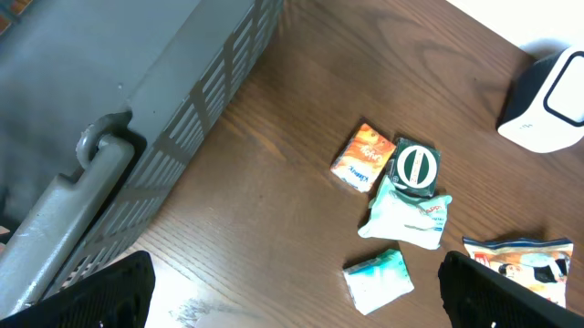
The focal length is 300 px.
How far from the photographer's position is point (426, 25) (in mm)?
447

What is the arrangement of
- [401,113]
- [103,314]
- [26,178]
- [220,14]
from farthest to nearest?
[401,113]
[26,178]
[220,14]
[103,314]

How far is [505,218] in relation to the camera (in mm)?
428

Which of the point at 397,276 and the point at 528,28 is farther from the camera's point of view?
the point at 528,28

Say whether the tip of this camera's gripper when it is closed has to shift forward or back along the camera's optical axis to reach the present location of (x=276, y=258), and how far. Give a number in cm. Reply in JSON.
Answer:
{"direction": "forward", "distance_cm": 27.2}

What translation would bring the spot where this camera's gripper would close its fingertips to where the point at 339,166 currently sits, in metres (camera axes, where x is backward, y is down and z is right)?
(-0.275, -0.032, 0.058)

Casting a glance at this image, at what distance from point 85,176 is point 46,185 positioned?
12.00 inches

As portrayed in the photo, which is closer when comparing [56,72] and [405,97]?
[56,72]

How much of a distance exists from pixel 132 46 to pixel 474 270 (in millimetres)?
404

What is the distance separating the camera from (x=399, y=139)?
393 mm

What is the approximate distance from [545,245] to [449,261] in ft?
1.460

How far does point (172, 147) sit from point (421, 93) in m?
0.363

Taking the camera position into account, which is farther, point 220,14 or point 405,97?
point 405,97

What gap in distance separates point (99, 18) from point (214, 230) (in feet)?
0.952

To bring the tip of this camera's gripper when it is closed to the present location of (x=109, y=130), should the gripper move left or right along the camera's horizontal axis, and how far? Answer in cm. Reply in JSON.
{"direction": "left", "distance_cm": 6.1}

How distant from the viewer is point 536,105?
0.387 metres

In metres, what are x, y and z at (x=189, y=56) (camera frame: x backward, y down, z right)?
(-0.110, -0.040, -0.039)

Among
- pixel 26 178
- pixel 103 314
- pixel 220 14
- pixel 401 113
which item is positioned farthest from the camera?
pixel 401 113

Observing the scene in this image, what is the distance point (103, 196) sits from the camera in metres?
0.097

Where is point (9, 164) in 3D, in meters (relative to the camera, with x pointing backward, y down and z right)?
(-0.315, 0.000, -0.306)

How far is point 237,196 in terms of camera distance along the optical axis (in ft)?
1.209

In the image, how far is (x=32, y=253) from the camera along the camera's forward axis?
88mm

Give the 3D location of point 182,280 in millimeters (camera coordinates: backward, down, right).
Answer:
(-346, 136, -131)

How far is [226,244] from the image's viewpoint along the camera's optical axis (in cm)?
35.9

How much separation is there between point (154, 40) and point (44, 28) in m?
0.120

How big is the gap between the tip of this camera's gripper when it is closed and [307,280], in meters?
0.297

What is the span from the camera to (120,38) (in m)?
0.352
